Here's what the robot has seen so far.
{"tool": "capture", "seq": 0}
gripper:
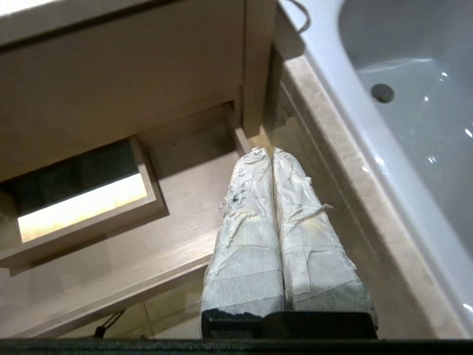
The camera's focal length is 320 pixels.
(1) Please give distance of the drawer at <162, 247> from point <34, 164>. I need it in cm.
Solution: Approx. 38 centimetres
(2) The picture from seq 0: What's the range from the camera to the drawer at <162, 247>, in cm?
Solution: Approx. 91 centimetres
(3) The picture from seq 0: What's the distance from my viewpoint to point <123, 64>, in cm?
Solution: Approx. 55 centimetres
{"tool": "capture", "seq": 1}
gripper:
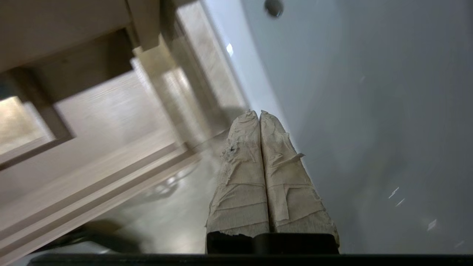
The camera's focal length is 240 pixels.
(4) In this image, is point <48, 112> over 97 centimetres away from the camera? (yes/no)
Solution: No
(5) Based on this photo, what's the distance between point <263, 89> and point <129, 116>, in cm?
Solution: Approx. 49 centimetres
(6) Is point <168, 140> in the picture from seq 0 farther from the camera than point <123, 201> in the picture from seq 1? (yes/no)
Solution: Yes
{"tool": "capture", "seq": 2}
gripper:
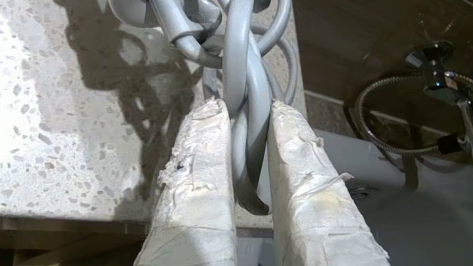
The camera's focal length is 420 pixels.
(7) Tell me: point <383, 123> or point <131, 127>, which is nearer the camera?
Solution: Point <131, 127>
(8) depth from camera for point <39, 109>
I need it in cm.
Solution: Approx. 17 centimetres
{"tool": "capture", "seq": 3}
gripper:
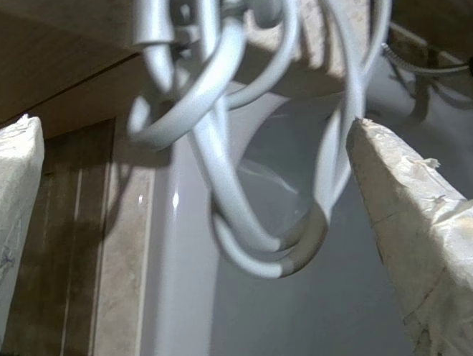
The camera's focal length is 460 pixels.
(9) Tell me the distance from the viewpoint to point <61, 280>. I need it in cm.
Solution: Approx. 44 centimetres
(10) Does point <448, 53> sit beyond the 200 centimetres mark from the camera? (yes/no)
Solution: No
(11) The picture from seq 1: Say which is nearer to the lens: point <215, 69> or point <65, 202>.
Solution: Point <215, 69>
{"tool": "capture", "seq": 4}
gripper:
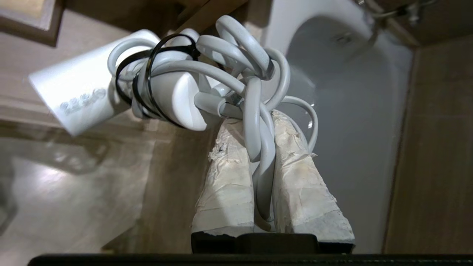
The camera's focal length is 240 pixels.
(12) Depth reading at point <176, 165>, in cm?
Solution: Approx. 75 centimetres
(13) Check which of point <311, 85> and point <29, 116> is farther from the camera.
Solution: Point <311, 85>
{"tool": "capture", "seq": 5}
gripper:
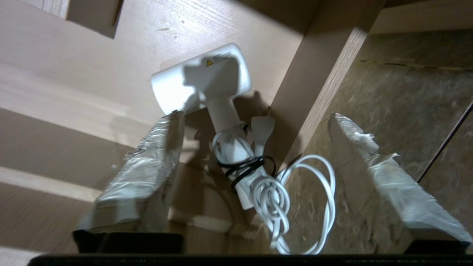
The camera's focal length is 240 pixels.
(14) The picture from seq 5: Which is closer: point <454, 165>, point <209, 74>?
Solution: Point <454, 165>
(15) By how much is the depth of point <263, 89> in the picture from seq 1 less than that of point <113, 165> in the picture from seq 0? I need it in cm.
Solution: 53 centimetres
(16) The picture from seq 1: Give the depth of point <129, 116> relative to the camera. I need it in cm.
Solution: Approx. 77 centimetres
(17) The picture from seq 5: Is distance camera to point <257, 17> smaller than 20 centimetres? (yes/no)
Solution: No
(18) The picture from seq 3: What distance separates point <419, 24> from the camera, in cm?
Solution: Approx. 72 centimetres
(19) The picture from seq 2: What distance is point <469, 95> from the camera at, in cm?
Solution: Approx. 60 centimetres
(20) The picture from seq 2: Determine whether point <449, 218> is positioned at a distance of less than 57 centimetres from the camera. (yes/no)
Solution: No
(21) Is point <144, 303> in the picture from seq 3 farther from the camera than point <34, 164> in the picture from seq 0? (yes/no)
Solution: No
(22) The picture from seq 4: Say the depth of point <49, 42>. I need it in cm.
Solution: Approx. 63 centimetres
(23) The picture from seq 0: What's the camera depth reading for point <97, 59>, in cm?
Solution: Approx. 52 centimetres
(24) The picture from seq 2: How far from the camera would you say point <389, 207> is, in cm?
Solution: Approx. 80 centimetres
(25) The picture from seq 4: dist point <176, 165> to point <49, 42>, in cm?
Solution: Approx. 48 centimetres
